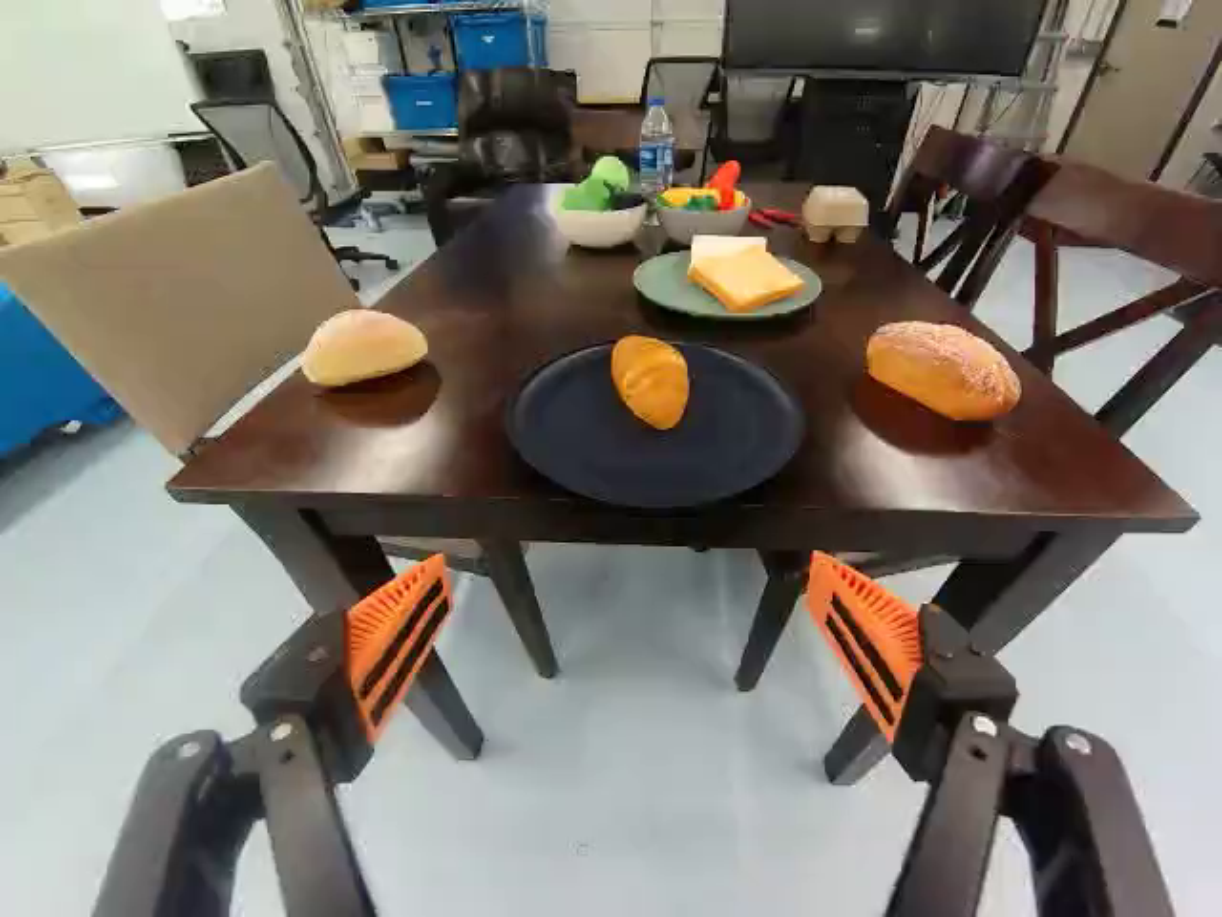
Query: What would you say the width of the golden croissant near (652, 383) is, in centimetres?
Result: It's about 6.5 cm across.
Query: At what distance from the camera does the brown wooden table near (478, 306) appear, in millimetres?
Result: Maybe 607 mm.
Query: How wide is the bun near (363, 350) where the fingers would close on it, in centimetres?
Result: The bun near (363, 350): about 6.7 cm.
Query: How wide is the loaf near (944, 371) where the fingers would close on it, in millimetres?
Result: The loaf near (944, 371): about 73 mm.
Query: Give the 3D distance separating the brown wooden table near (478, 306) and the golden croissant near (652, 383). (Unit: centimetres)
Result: Best guess: 34.6 cm.
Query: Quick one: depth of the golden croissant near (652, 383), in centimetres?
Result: Approximately 38.5 cm.
